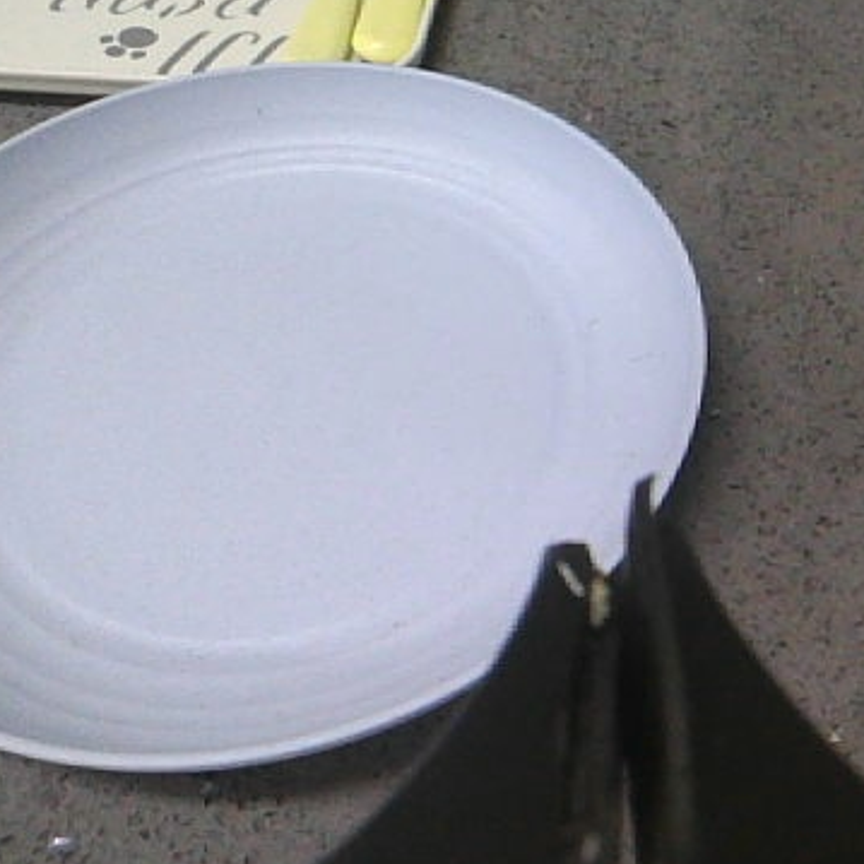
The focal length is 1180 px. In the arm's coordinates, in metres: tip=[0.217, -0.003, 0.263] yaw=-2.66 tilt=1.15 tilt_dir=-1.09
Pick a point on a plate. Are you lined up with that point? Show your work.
Plate: pixel (237, 381)
Where the gripper would land if lowered vertically: below the picture
Gap right in the picture: about -0.105 m
Gap up in the picture: about 0.160 m
Picture right, in the arm's axes = (cos(yaw), sin(yaw)) = (cos(-2.66), sin(-2.66)) = (-0.886, -0.463)
Picture up, in the arm's axes = (-sin(yaw), cos(yaw)) = (0.463, -0.886)
Move = gap right * picture right + gap up * picture up = -0.105 * (-0.886, -0.463) + 0.160 * (0.463, -0.886) = (0.167, -0.093) m
New position = tip + move = (0.217, -0.003) + (0.167, -0.093) = (0.384, -0.096) m
Distance to move = sqrt(0.167^2 + (-0.093)^2) = 0.191 m
Lined up (within 0.02 m)? 0.191 >= 0.02, so no
